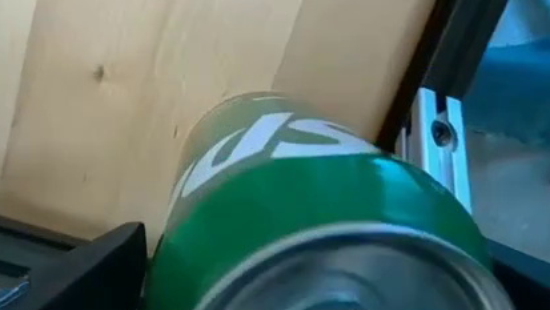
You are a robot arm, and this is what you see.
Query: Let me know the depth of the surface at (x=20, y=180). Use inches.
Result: It's roughly 7 inches from the lens.
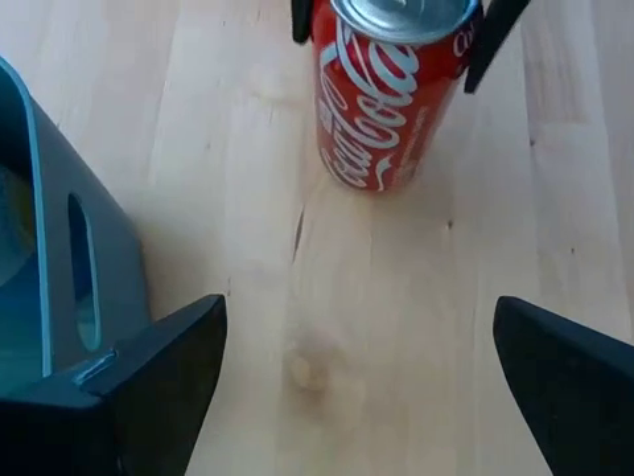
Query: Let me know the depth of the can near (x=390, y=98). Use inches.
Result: It's roughly 6 inches from the lens.
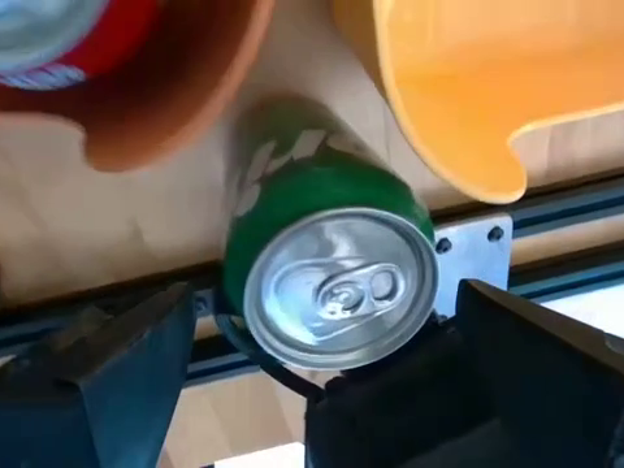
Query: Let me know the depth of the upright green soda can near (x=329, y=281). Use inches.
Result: It's roughly 5 inches from the lens.
